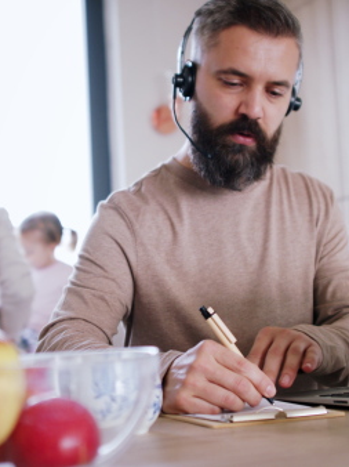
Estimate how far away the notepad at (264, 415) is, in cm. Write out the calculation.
Edge pixels: (163, 416), (343, 412)
Physical span ~ 21.1 cm
Span in the image = sqrt((343 - 163)**2 + (416 - 412)**2) = 180 px
Focal length ~ 790 px
Distance = focal length * physical span / span in the image = 790 * 21.1 / 180 = 92.6 cm
